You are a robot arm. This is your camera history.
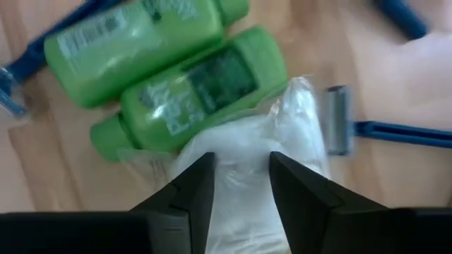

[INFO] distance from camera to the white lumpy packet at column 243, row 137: 12 centimetres.
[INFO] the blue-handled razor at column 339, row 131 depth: 13 centimetres.
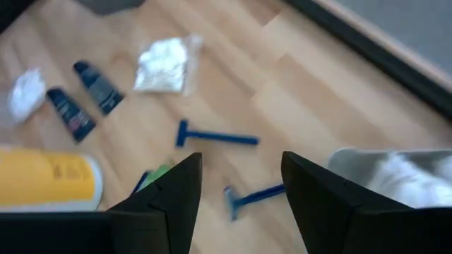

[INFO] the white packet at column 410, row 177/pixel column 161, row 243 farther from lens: The white packet at column 410, row 177.
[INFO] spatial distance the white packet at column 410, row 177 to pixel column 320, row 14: 22 centimetres.
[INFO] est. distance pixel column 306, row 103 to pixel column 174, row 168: 25 centimetres.
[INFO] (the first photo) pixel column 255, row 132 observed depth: 12 centimetres.
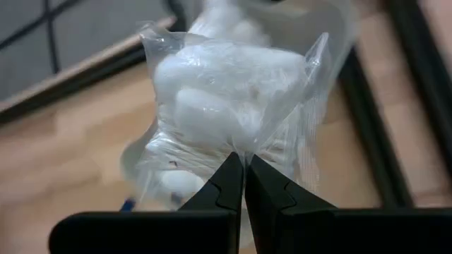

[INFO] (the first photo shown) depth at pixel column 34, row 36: 12 centimetres.
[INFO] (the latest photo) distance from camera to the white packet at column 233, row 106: 15 centimetres.
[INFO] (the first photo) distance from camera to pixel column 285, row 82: 12 centimetres.
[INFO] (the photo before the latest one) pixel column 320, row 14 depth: 31 centimetres.
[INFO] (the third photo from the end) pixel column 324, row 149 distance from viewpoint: 13 centimetres.
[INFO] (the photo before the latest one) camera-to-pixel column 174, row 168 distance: 9 centimetres.
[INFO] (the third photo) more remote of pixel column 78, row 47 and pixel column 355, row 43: Pixel column 78, row 47.
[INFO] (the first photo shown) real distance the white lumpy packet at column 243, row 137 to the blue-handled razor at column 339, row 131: 6 centimetres.
